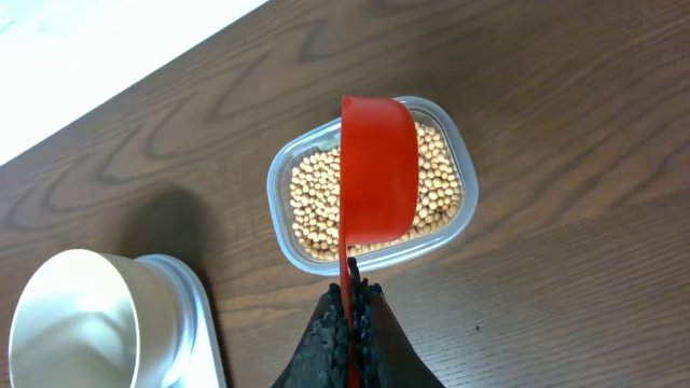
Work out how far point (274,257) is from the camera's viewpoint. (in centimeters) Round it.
37 cm from the camera.
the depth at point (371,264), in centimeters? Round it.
Depth: 27 cm.
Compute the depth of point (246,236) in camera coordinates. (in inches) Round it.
I'd say 15 in.
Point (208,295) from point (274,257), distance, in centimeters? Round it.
The distance is about 9 cm.
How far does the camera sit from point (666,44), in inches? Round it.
11 in or so.
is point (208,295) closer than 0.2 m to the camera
No.
